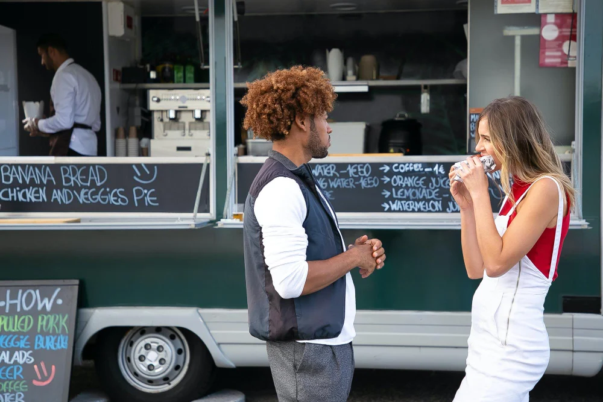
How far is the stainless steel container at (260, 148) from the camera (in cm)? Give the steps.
Edge pixels: (246, 146), (272, 146)
Actual span ≈ 18.7 cm
Span in the image = 272 − 246 = 26 px
Focal length ≈ 690 px
Depth = focal length × actual span / span in the image = 690 × 18.7 / 26 = 496.3 cm
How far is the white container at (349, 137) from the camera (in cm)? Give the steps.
Edge pixels: (330, 137), (365, 137)
Actual span ≈ 28.3 cm
Span in the image = 365 − 330 = 35 px
Depth = focal length × actual span / span in the image = 690 × 28.3 / 35 = 557.9 cm
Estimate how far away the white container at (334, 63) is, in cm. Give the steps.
Edge pixels: (335, 48), (335, 81)
Actual span ≈ 31.0 cm
Span in the image = 81 − 48 = 33 px
Depth = focal length × actual span / span in the image = 690 × 31.0 / 33 = 648.2 cm
